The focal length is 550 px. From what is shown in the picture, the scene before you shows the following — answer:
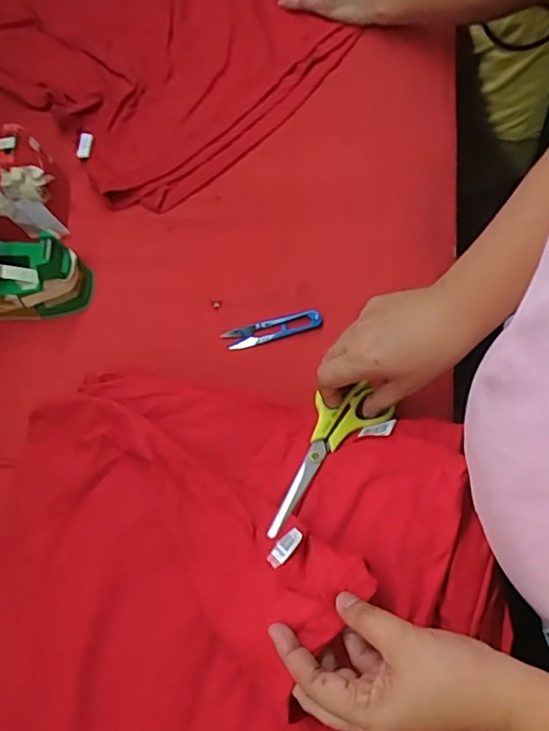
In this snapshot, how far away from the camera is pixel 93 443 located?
0.513 meters

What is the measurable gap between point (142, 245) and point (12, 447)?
268 mm

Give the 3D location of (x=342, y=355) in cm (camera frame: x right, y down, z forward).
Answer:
(5.7, -0.7, 46.5)

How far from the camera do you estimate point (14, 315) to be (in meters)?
0.627

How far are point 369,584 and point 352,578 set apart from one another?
14 millimetres

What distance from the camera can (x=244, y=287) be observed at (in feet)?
2.016

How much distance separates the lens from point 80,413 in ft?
1.715

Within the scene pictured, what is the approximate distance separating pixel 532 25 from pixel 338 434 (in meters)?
0.628

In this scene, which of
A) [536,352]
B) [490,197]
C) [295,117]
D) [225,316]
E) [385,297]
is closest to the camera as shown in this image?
[536,352]

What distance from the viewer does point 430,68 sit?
70.7 cm

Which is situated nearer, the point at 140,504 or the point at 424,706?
the point at 424,706

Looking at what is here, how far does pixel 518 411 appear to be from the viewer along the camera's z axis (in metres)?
0.307

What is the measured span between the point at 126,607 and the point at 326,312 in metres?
0.347

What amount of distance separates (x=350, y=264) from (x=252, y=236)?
4.42 inches

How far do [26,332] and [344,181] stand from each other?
39.5 centimetres

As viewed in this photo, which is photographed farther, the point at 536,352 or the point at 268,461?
the point at 268,461

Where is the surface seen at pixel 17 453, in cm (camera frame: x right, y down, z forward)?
(-25.4, 9.0, 57.0)

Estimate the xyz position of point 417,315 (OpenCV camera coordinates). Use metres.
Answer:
(0.115, -0.039, 0.442)

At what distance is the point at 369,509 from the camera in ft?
1.490

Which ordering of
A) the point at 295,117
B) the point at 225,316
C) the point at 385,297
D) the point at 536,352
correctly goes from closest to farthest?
the point at 536,352 → the point at 385,297 → the point at 225,316 → the point at 295,117

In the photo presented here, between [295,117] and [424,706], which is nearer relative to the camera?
[424,706]

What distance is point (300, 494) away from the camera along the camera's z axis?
1.562 ft

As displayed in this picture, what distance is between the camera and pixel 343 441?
1.651ft
